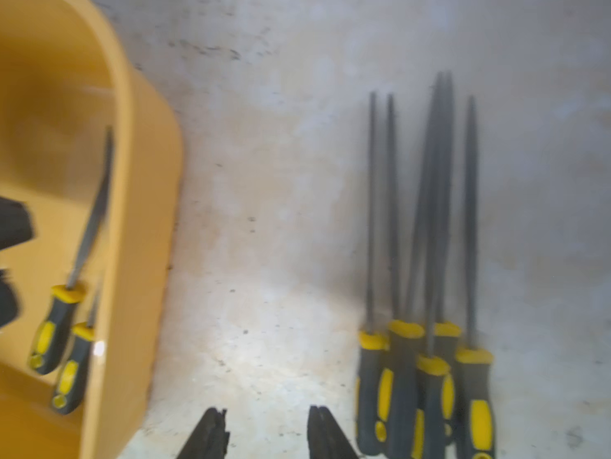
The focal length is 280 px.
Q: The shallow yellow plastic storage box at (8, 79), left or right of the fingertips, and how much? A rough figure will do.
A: Left 16 cm.
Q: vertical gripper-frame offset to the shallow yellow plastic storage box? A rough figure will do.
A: Up 10 cm.
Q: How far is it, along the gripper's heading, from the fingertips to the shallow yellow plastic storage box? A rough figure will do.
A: Roughly 13 cm.
